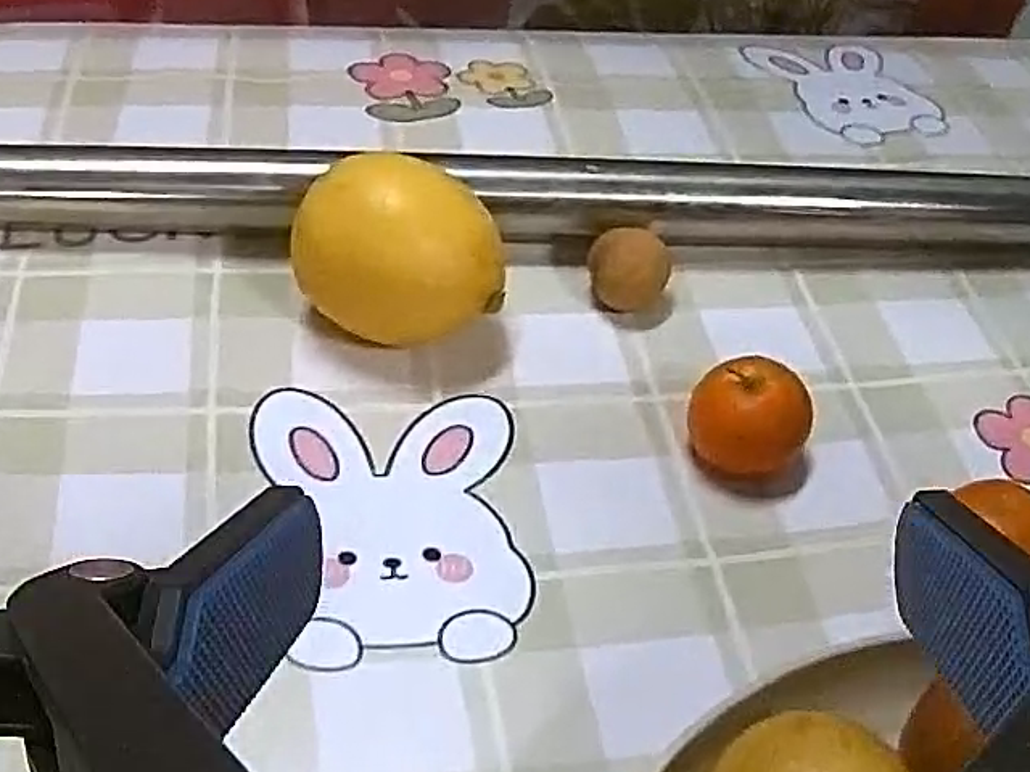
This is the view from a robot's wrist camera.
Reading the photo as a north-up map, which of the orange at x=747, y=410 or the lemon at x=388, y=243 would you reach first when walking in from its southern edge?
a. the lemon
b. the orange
b.
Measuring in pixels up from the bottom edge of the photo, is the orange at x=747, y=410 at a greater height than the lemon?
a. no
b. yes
a.
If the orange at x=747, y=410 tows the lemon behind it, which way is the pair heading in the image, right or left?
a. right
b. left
a.
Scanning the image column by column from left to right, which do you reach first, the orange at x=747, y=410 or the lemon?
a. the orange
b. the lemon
b.
